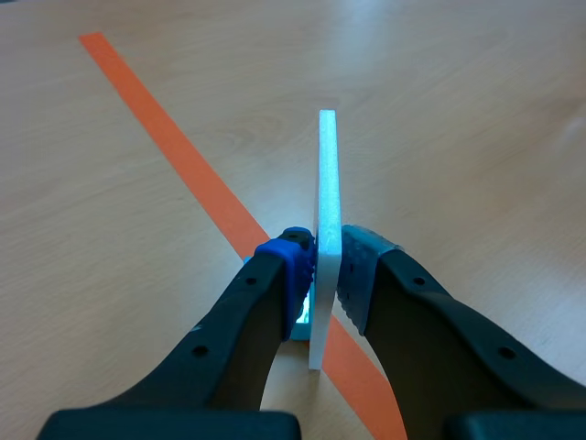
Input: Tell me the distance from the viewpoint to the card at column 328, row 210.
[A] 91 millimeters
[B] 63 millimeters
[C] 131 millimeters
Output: A
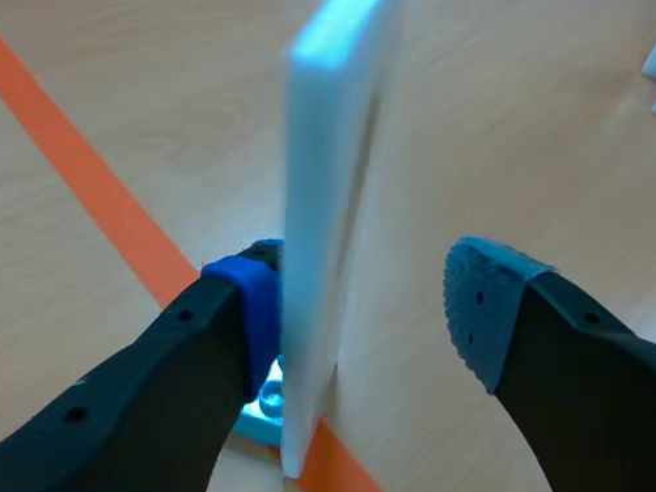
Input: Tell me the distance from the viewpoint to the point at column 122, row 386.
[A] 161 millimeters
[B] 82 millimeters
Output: B
